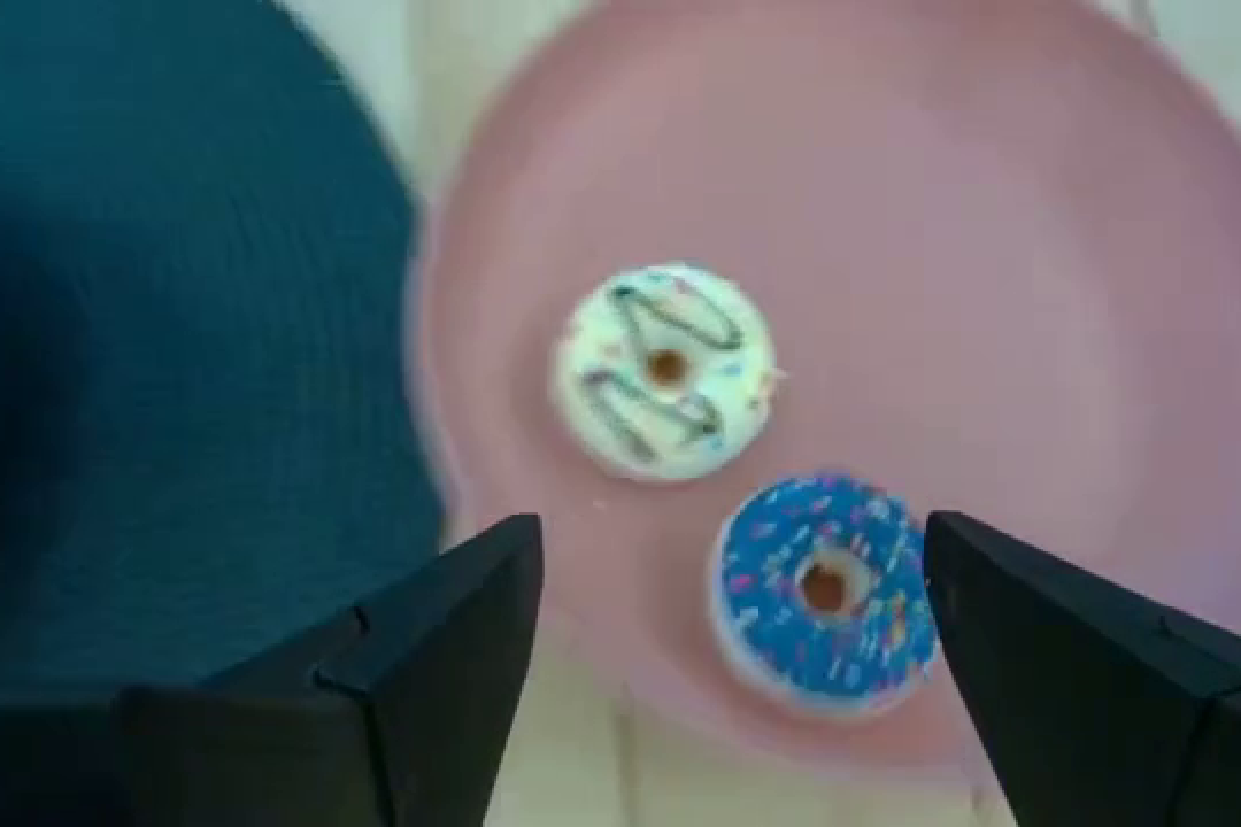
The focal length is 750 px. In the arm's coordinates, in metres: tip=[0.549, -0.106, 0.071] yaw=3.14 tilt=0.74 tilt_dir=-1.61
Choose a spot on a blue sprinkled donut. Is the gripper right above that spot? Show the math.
Blue sprinkled donut: at (823, 584)
Going straight down, the gripper lands at: (719, 590)
Gap right in the picture ≈ 0.020 m
Gap up in the picture ≈ 0.001 m
Picture right, in the arm's axes = (cos(yaw), sin(yaw)) = (cos(3.14), sin(3.14)) = (-1.000, 0.002)
Picture up, in the arm's axes = (-sin(yaw), cos(yaw)) = (-0.002, -1.000)
Move = gap right * picture right + gap up * picture up = 0.020 * (-1.000, 0.002) + 0.001 * (-0.002, -1.000) = (-0.020, -0.001) m
Goal = tip + move = (0.549, -0.106) + (-0.020, -0.001) = (0.529, -0.107) m
Length of the move = sqrt((-0.020)^2 + (-0.001)^2) = 0.02002 m
Lined up (within 0.02 m)? 0.02002 >= 0.02, so no
